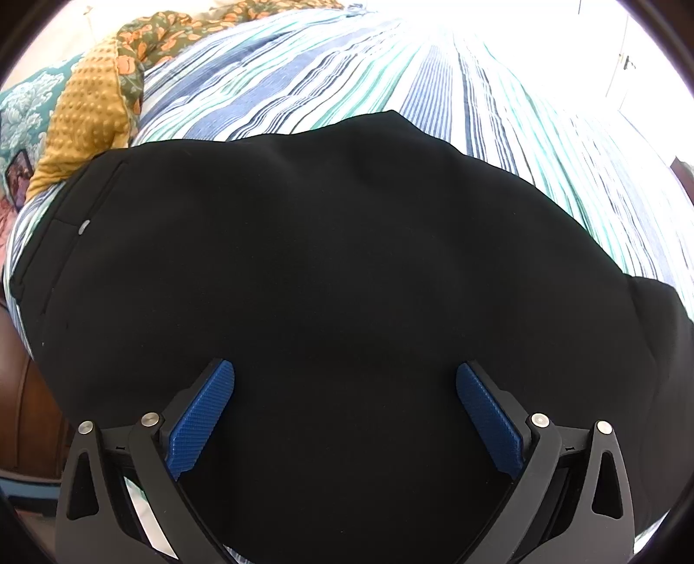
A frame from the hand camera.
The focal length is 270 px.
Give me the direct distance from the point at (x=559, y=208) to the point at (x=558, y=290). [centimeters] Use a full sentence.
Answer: The direct distance between the point at (x=559, y=208) and the point at (x=558, y=290) works out to 6.6 cm.
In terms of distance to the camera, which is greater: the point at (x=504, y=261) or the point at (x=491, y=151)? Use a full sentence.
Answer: As for the point at (x=504, y=261) and the point at (x=491, y=151), the farther away is the point at (x=491, y=151).
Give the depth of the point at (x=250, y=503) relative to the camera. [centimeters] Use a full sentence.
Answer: Relative to the camera, the point at (x=250, y=503) sits at a depth of 7.7 cm.
